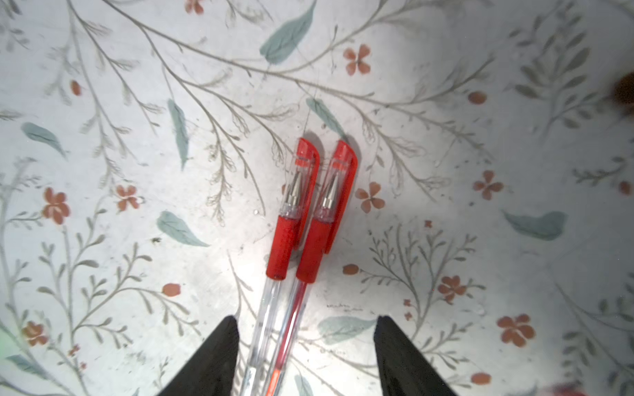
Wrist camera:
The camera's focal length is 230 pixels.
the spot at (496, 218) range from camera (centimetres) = 11.4
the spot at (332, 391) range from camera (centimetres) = 12.6
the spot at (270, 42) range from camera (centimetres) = 11.4
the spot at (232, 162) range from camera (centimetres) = 12.0
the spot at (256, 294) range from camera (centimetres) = 12.4
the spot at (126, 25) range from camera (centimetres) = 11.9
